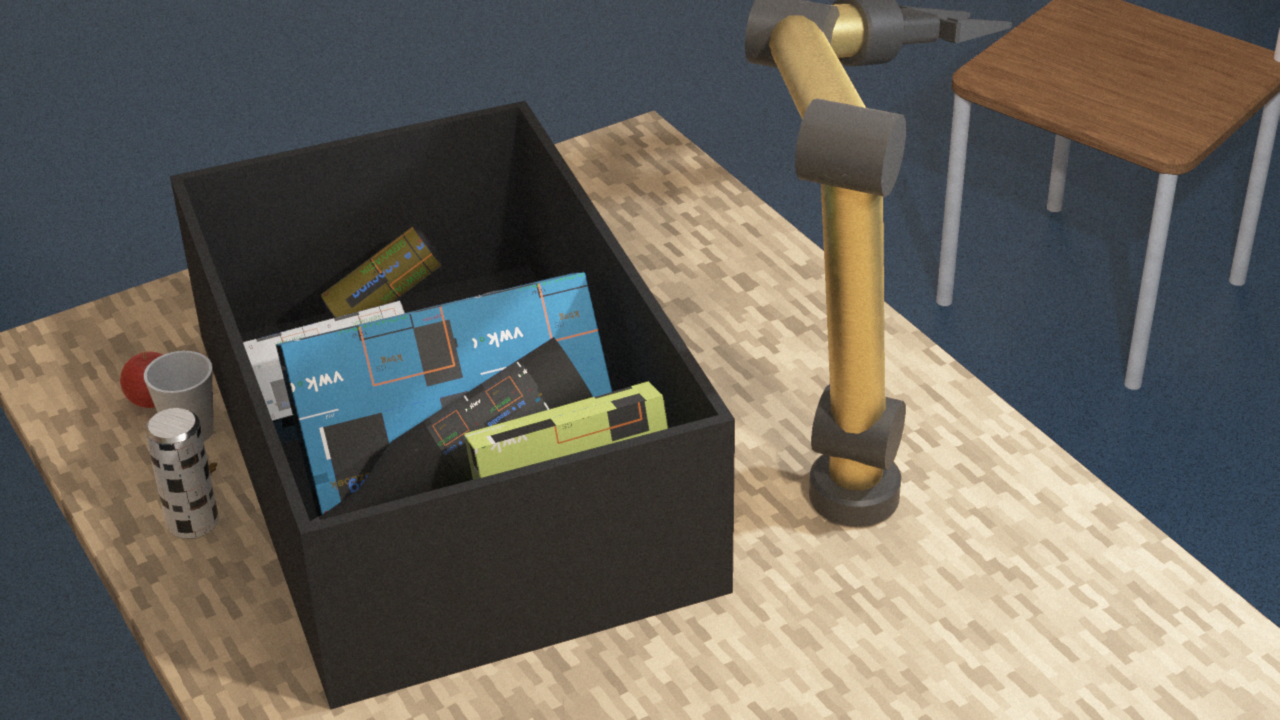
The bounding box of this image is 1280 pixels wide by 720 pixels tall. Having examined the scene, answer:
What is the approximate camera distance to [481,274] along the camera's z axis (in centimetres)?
236.3

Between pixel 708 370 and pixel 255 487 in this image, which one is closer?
pixel 255 487

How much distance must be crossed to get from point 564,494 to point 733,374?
1.537 ft

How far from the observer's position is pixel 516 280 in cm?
235.8

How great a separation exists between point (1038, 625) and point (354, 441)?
0.68 m

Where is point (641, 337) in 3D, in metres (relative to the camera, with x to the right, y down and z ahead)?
(0.001, -0.022, 2.001)

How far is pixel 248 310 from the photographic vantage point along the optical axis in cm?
227.4

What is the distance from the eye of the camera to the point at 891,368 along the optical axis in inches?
87.41

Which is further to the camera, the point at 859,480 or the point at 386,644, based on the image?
the point at 859,480

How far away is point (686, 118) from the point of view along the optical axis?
4124 mm

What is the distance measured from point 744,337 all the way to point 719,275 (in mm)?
122

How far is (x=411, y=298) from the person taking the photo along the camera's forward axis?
2.33 m

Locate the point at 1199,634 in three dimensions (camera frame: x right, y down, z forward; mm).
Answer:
(527, 259, 1897)

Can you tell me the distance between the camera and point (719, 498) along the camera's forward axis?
1.87 metres

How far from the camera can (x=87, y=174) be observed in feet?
13.13

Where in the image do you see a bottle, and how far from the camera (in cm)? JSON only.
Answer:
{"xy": [444, 430], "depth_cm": 191.8}

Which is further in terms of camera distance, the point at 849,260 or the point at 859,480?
the point at 859,480

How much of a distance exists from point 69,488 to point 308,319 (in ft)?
1.16
